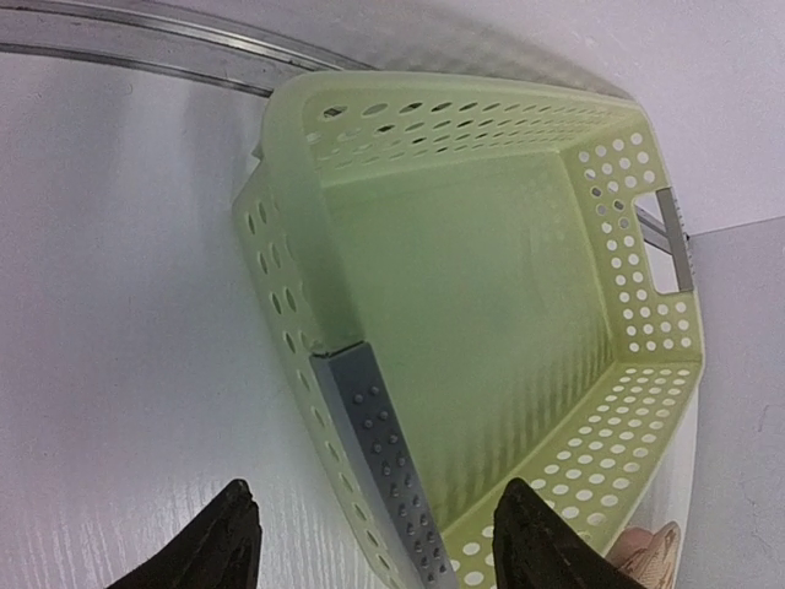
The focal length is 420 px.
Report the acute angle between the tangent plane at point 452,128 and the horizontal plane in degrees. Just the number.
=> 87
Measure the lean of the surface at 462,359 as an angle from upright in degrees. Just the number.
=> 90
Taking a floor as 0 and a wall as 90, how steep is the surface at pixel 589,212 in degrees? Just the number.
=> 82
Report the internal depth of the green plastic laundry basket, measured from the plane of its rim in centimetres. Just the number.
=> 8.0
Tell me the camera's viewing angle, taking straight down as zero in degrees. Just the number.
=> 36
